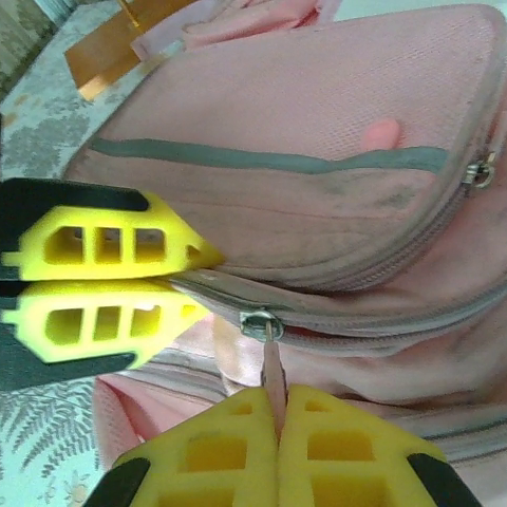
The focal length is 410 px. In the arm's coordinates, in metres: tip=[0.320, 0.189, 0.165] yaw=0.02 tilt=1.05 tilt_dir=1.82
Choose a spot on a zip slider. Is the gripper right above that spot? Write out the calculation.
Zip slider: pixel (479, 176)
Where the gripper would land: (294, 419)
Gap right in the image ≈ 0.061 m
Gap up in the image ≈ 0.070 m
Image right, in the arm's axes = (cos(yaw), sin(yaw)) = (cos(0.02), sin(0.02)) = (1.000, 0.020)
Image up, in the arm's axes = (-sin(yaw), cos(yaw)) = (-0.020, 1.000)
Move = gap right × image right + gap up × image up = 0.061 × (1.000, 0.020) + 0.070 × (-0.020, 1.000) = (0.060, 0.071) m
Target = tip + move = (0.320, 0.189) + (0.060, 0.071) = (0.380, 0.260) m
Distance to move = √(0.060² + 0.071²) = 0.093 m
Lined up (within 0.02 m)? 0.093 ≥ 0.02, so no
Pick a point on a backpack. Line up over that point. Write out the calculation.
Backpack: pixel (388, 176)
Where the gripper would land: (294, 419)
Gap right in the image ≈ 0.034 m
Gap up in the image ≈ 0.071 m
Image right, in the arm's axes = (cos(yaw), sin(yaw)) = (cos(0.02), sin(0.02)) = (1.000, 0.020)
Image up, in the arm's axes = (-sin(yaw), cos(yaw)) = (-0.020, 1.000)
Move = gap right × image right + gap up × image up = 0.034 × (1.000, 0.020) + 0.071 × (-0.020, 1.000) = (0.033, 0.072) m
Target = tip + move = (0.320, 0.189) + (0.033, 0.072) = (0.353, 0.261) m
Distance to move = √(0.033² + 0.072²) = 0.079 m
Lined up before moving (within 0.02 m)? 0.079 ≥ 0.02, so no
